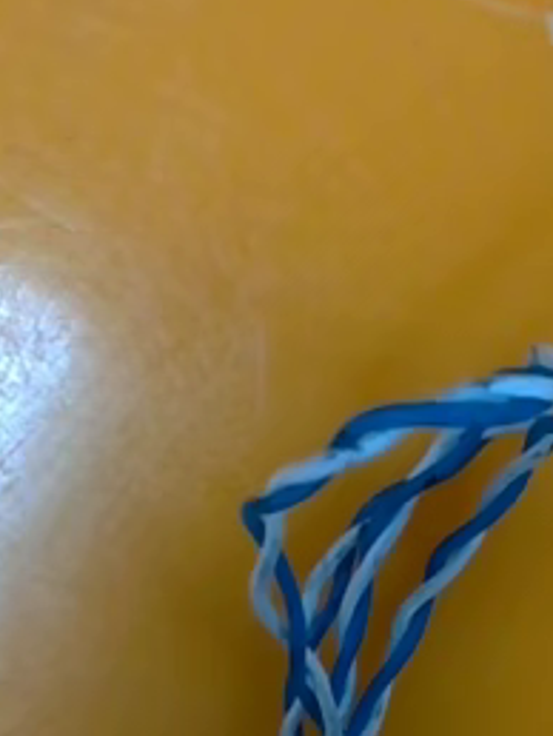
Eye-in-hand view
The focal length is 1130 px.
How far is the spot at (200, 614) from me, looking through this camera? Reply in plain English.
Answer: The spot at (200, 614) is at a depth of 3.4 inches.
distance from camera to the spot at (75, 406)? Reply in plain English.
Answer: From the viewpoint of this photo, the spot at (75, 406) is 3.3 inches away.
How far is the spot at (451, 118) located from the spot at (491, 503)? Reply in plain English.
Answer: The real-world distance between the spot at (451, 118) and the spot at (491, 503) is approximately 1.0 inches.
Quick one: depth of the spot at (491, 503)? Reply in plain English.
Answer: From where the picture was taken, the spot at (491, 503) is about 3.1 inches away.
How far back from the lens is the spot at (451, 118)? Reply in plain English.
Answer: From the look of it, the spot at (451, 118) is 2.9 inches from the camera.
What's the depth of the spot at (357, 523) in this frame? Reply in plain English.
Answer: In this image, the depth of the spot at (357, 523) is roughly 3.1 inches.
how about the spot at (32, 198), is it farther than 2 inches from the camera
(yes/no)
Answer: Yes.
